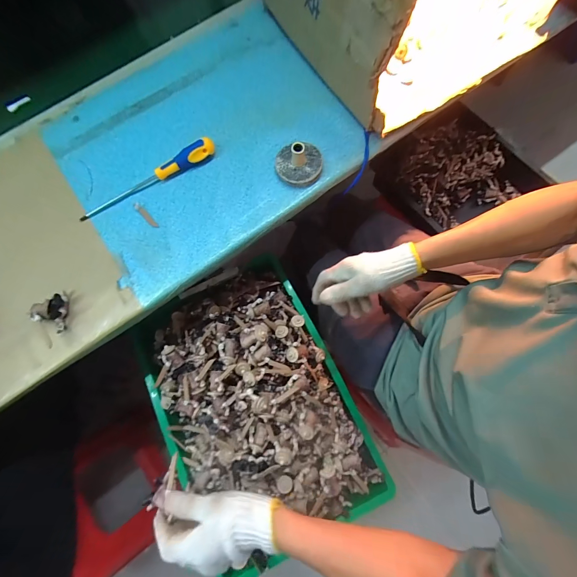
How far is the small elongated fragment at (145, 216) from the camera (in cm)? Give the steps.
Opposite edges: (135, 203), (157, 228)
Actual span ~ 5.6 cm
Apparent span = sqrt((157 - 135)**2 + (228 - 203)**2) = 33 px
Focal length ~ 290 px
Distance from the camera = focal length * actual span / apparent span = 290 * 5.6 / 33 = 49.2 cm
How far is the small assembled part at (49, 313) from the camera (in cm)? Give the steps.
Opposite edges: (57, 293), (57, 333)
Actual span ~ 6.1 cm
Apparent span = 333 - 293 = 40 px
Distance from the camera = focal length * actual span / apparent span = 290 * 6.1 / 40 = 44.2 cm
